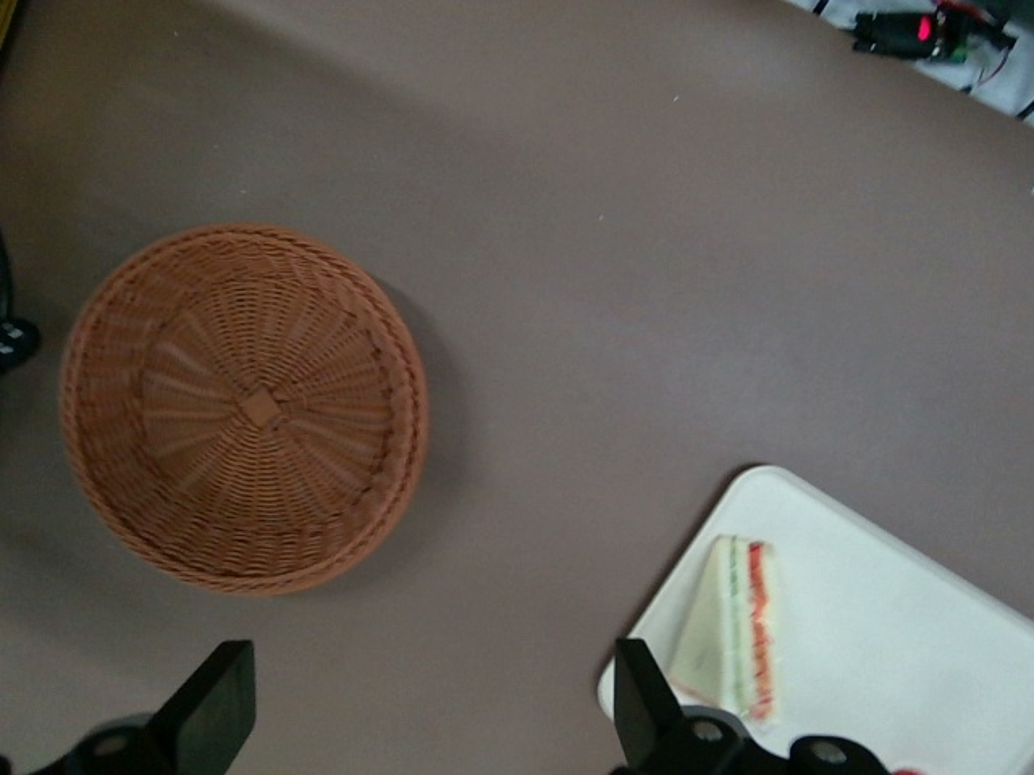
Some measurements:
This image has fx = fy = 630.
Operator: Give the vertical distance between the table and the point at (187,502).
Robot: 1.6 cm
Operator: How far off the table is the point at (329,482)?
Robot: 1.5 cm
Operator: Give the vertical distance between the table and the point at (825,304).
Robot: 0.0 cm
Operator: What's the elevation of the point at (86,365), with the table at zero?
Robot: 4.9 cm
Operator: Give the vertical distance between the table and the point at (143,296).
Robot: 3.8 cm
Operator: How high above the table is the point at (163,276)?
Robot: 4.0 cm
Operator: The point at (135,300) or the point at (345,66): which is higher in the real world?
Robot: the point at (135,300)
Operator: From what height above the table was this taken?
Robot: 52.9 cm
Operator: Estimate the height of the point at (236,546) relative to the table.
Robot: 2.9 cm
